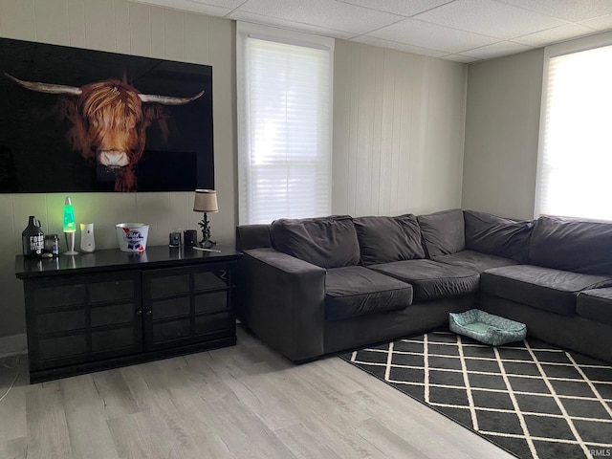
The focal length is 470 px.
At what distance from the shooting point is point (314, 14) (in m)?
3.41

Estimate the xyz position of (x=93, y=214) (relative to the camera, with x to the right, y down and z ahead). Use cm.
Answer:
(-148, -10, 324)

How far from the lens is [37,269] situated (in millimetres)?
2631

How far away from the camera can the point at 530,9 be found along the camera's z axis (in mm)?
3244

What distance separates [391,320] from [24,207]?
101 inches

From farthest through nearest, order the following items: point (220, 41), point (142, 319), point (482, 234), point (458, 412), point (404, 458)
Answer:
point (482, 234)
point (220, 41)
point (142, 319)
point (458, 412)
point (404, 458)

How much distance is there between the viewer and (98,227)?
10.7 feet

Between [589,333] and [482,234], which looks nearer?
[589,333]

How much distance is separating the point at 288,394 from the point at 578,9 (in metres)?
3.22

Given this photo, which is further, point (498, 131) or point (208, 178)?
point (498, 131)

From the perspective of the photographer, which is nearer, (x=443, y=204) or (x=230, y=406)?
(x=230, y=406)

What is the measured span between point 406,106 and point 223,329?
2.83m

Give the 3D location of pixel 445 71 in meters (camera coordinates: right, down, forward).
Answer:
(1.44, -1.64, 4.84)

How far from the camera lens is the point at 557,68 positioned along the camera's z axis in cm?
415

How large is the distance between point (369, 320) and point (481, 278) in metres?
1.14

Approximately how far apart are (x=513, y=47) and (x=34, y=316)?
171 inches

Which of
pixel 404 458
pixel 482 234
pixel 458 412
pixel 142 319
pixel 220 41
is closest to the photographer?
pixel 404 458

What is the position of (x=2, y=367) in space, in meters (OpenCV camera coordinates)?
(-1.87, 0.85, 2.88)

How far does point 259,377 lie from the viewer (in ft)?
9.20

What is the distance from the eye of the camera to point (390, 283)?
329cm

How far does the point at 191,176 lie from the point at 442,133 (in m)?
2.75

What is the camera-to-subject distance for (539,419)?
7.73 ft

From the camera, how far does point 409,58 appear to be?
4.57 metres
